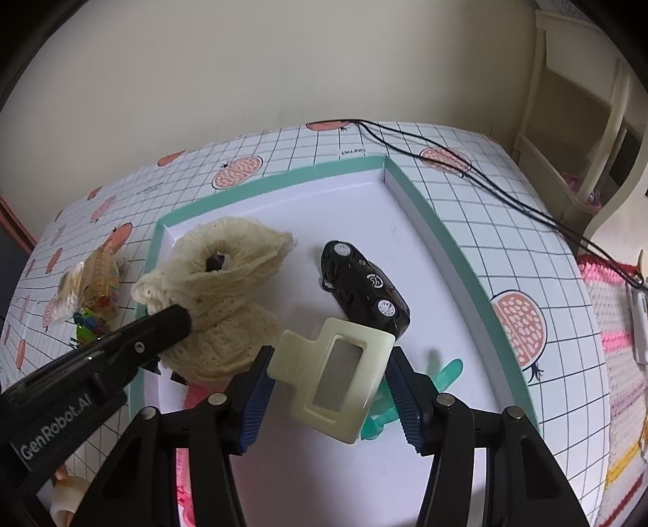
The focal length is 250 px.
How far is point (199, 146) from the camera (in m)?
0.35
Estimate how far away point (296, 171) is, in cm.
20.8
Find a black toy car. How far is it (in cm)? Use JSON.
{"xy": [367, 297], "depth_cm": 13.2}
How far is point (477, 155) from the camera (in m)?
0.26
